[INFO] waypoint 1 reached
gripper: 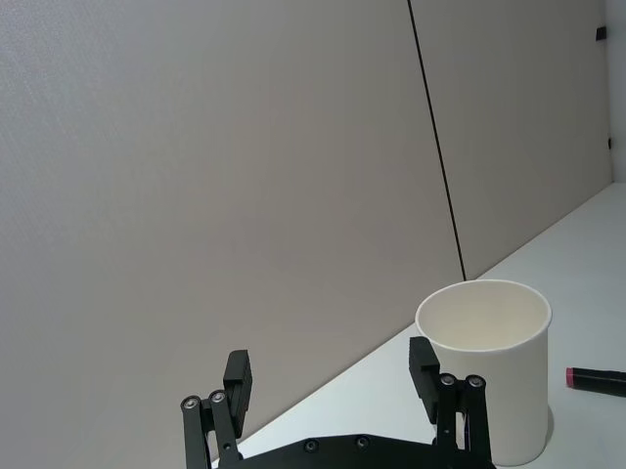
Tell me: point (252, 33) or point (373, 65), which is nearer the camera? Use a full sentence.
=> Comparing point (252, 33) and point (373, 65), the smaller distance from the camera belongs to point (252, 33).
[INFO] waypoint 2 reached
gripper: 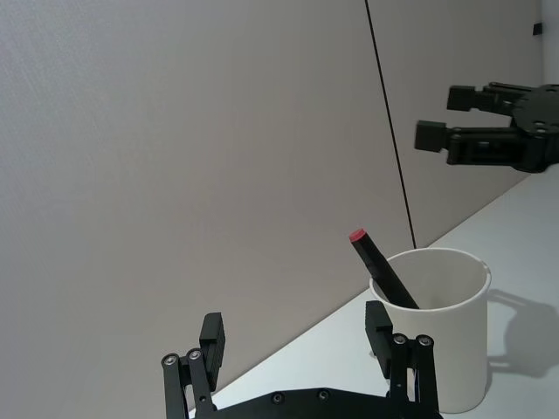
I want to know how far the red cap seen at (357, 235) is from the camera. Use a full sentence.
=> The range from the camera to the red cap seen at (357, 235) is 11.2 in.
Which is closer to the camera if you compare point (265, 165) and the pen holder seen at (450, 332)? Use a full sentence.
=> Of the two, point (265, 165) and the pen holder seen at (450, 332), the one nearest the camera is the pen holder seen at (450, 332).
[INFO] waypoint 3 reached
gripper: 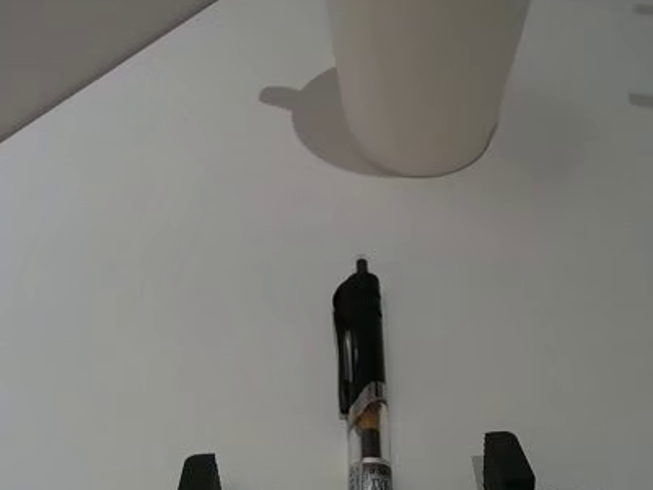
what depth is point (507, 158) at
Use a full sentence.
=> Point (507, 158) sits 10.5 in from the camera.
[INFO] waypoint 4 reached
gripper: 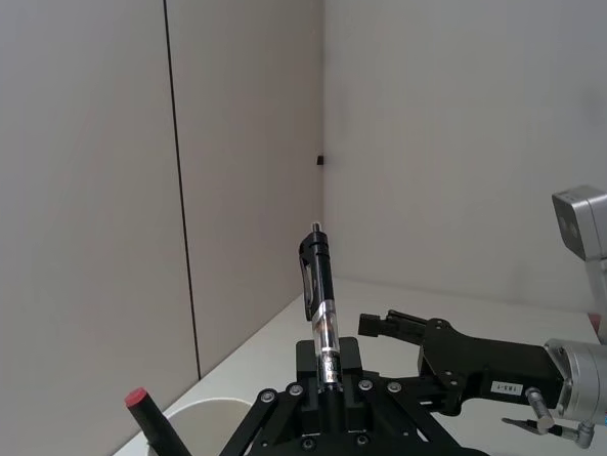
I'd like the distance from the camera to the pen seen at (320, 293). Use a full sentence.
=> The range from the camera to the pen seen at (320, 293) is 6.9 in.
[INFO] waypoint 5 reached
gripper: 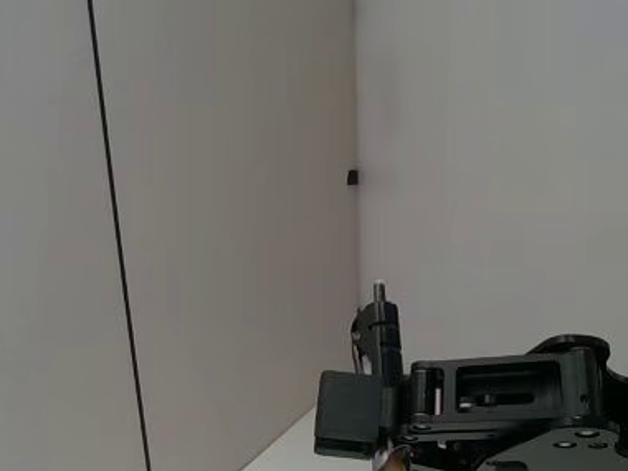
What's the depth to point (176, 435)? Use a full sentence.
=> The z-distance from the camera to point (176, 435) is 21.1 in.
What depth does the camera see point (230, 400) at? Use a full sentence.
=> The depth of point (230, 400) is 23.8 in.
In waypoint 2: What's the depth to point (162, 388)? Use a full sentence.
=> Point (162, 388) appears at a camera distance of 13.4 in.
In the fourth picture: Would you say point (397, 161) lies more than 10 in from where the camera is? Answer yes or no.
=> Yes
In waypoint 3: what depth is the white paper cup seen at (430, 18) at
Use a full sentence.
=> The white paper cup seen at (430, 18) lies at roughly 8.0 in from the camera.
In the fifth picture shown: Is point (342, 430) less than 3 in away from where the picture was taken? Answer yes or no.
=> No
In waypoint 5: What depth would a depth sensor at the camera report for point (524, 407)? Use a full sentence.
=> Relative to the camera, point (524, 407) sits at a depth of 6.2 in.
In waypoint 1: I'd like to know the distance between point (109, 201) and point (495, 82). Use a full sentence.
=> The straight-line distance between point (109, 201) and point (495, 82) is 18.7 in.
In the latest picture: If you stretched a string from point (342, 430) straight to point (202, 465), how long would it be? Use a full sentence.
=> The direct distance between point (342, 430) and point (202, 465) works out to 17.7 in.
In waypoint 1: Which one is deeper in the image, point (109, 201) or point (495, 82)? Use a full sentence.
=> Ranking point (495, 82) and point (109, 201) by depth, the farther comes out as point (495, 82).
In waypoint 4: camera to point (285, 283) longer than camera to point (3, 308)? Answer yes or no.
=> Yes
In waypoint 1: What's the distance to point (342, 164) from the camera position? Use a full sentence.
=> The photo places point (342, 164) at a depth of 15.6 in.
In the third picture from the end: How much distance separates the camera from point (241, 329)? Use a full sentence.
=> In camera coordinates, point (241, 329) has a depth of 8.2 in.
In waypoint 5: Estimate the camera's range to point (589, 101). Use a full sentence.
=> Point (589, 101) appears at a camera distance of 27.1 in.
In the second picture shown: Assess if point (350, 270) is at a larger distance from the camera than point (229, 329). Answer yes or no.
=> Yes
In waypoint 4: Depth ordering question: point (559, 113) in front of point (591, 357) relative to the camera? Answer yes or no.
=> No
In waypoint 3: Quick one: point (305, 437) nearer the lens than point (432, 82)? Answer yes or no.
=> Yes
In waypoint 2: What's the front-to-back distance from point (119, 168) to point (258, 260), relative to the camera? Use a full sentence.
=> The depth of point (258, 260) exceeds that of point (119, 168) by 3.2 in.
